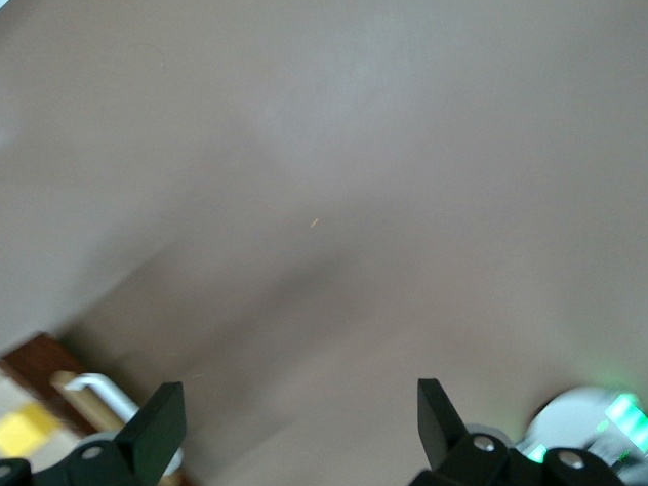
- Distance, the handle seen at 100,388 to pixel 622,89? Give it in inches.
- 30.7 inches
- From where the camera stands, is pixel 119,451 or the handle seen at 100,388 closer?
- pixel 119,451
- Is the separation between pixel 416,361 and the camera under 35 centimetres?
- no
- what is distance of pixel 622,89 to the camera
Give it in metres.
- 0.522 metres
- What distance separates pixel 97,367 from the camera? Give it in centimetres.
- 64.0 centimetres
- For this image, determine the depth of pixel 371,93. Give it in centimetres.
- 53.4 centimetres
